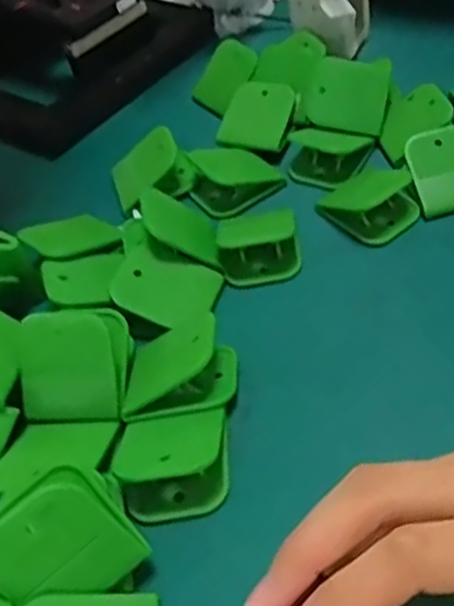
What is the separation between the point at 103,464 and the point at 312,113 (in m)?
0.270

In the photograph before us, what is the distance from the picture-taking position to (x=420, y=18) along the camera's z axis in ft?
1.786

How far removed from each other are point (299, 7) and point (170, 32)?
0.375ft

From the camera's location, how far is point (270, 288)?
0.407m

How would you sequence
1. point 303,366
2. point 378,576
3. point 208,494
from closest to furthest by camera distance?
point 378,576
point 208,494
point 303,366

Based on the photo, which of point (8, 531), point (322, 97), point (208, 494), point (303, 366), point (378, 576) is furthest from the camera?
point (322, 97)

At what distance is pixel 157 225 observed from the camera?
40.3cm

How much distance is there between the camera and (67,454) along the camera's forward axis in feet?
1.123

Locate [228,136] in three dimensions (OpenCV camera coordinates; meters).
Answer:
(0.002, -0.116, 0.481)

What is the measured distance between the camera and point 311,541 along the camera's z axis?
0.696 ft

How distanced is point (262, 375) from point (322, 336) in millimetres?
41

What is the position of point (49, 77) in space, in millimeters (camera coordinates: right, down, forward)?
(-139, -183, 575)

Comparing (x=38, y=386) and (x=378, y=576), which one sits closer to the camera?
(x=378, y=576)

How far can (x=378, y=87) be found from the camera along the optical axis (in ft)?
1.526

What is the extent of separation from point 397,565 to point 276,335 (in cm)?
19.7

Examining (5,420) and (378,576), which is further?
(5,420)

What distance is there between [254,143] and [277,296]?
5.04 inches

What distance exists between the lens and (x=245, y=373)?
1.227 ft

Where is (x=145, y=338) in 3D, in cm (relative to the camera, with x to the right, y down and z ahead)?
(-4.3, 1.9, 40.6)

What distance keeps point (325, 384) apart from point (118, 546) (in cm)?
13.3

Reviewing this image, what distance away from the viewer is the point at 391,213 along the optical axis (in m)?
0.425

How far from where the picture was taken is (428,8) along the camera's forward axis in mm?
537

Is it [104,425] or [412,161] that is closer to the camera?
[104,425]
